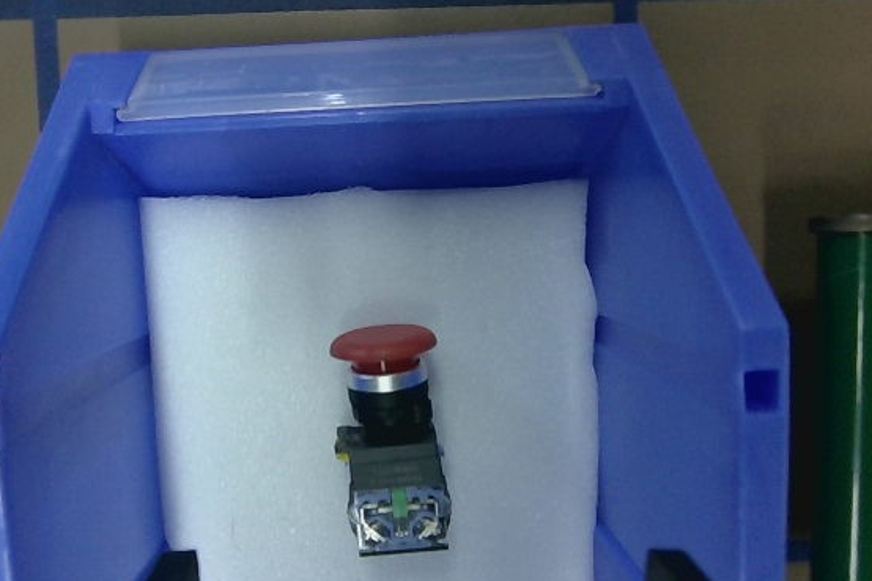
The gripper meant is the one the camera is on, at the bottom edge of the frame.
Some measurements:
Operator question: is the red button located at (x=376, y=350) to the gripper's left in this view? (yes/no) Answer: Yes.
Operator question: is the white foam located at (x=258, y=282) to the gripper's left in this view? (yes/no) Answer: Yes.
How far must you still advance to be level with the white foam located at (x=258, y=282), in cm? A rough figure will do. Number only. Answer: 13
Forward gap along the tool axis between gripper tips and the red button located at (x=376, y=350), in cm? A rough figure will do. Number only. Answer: 9
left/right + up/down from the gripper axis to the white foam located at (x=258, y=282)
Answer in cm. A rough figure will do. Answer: left: 6, up: 5
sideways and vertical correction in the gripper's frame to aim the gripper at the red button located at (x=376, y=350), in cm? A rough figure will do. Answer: left: 1, up: 3
